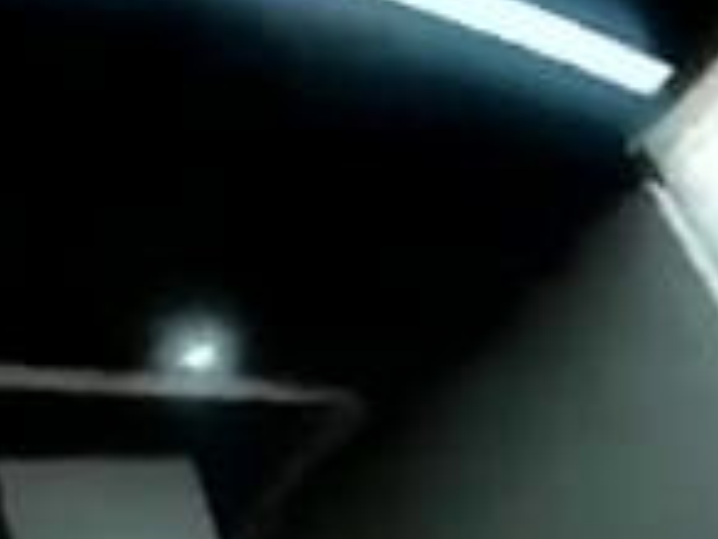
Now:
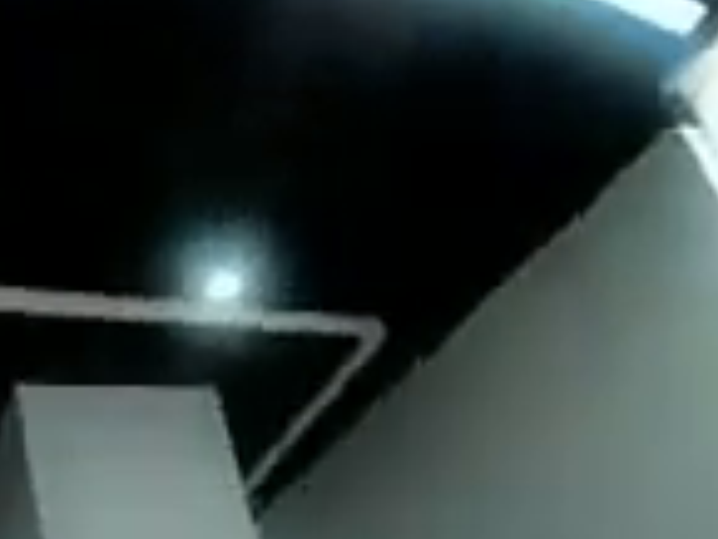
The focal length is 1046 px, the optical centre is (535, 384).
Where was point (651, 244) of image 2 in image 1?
[622, 306]
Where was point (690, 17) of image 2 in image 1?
[654, 77]
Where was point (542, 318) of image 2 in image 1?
[516, 382]
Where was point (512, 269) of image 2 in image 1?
[485, 333]
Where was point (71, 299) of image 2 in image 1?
[43, 372]
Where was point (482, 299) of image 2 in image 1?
[456, 364]
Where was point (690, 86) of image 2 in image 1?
[656, 145]
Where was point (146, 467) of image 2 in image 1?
out of view
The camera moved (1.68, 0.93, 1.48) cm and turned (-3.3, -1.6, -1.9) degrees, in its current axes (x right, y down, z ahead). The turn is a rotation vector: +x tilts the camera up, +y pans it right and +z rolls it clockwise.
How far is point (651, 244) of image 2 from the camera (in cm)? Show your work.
Same point in image 1: (622, 306)
Lens distortion: small
Corrected for the turn = (622, 306) rotated by (3.3, 1.6, 1.9) degrees = (656, 248)
Disparity in x = 656 − 651 = 5 px, too small to triangulate
Estimated depth ≈ 323.0 cm
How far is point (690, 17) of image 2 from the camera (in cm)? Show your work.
Same point in image 1: (654, 77)
Lens distortion: too large to triangulate
Estimated depth ≈ 271.9 cm
